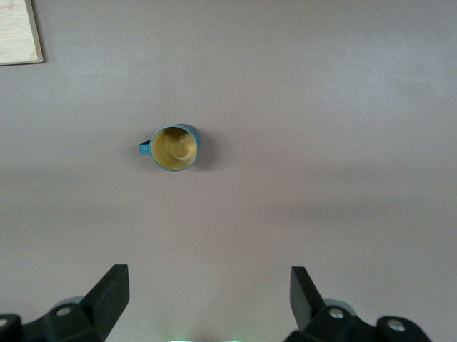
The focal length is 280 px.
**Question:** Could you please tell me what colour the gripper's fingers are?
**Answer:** Black

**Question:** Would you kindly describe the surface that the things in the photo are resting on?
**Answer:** They are resting on a plain, smooth, light grey surface.

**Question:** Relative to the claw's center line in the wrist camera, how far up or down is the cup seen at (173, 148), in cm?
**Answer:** 6.1cm up

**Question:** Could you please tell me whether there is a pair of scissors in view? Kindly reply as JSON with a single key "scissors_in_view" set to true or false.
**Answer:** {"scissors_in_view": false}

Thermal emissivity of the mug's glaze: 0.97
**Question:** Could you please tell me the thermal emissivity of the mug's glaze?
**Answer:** The thermal emissivity of the mug's glaze is 0.97.

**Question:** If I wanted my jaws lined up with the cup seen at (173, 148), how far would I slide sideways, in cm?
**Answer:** 10.2cm left

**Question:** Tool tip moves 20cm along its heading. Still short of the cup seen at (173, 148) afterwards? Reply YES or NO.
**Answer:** YES

